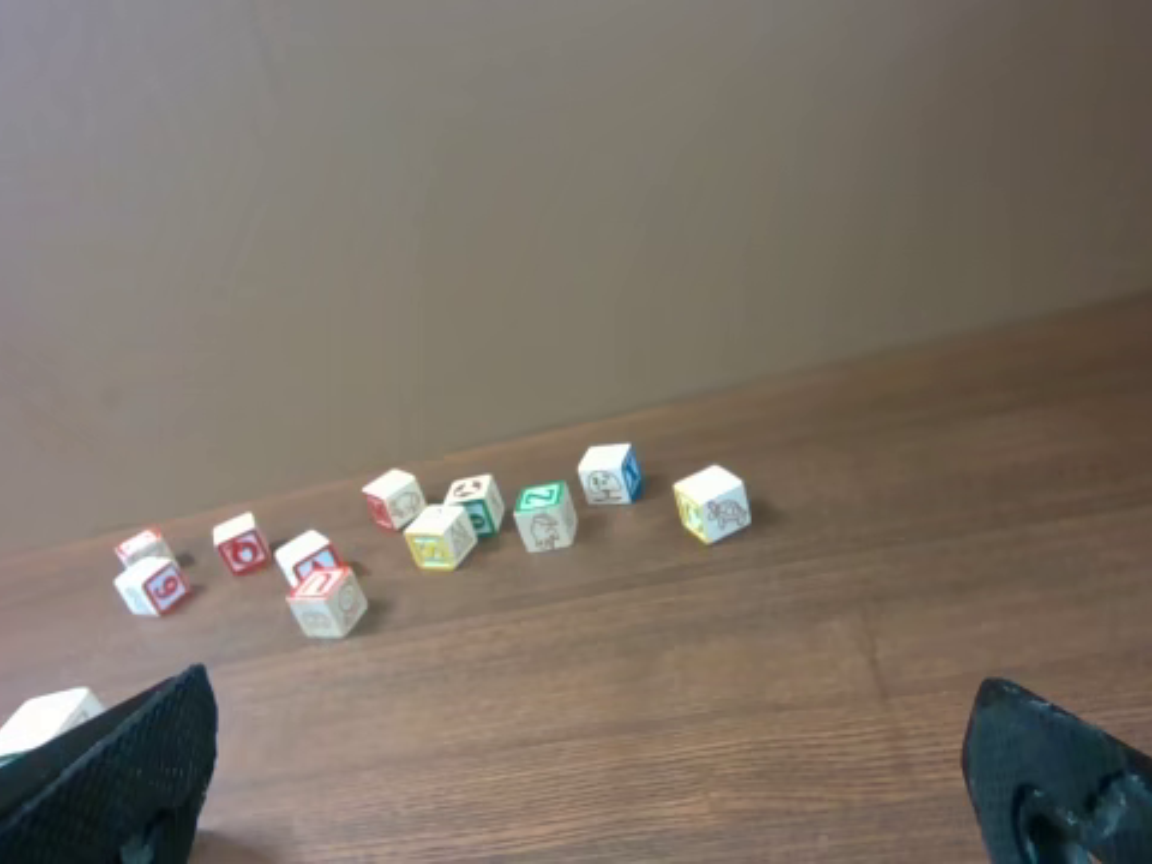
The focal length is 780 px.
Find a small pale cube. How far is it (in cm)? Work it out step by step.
Location: (711, 493)
Edge pixels: (698, 474), (728, 534)
Apparent size = √((728 − 698)² + (534 − 474)²) = 67 px
Physical size ≈ 3.8 cm
Depth = focal length × physical size / apparent size = 780 × 3.8 / 67 = 44.2 cm
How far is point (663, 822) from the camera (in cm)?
29.3
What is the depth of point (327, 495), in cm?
65.0
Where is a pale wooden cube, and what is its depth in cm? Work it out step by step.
Location: (327, 603)
Edge pixels: (312, 571), (345, 638)
Apparent size = √((345 − 312)² + (638 − 571)²) = 75 px
Physical size ≈ 4.5 cm
Depth = focal length × physical size / apparent size = 780 × 4.5 / 75 = 46.8 cm
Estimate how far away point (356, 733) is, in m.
0.382
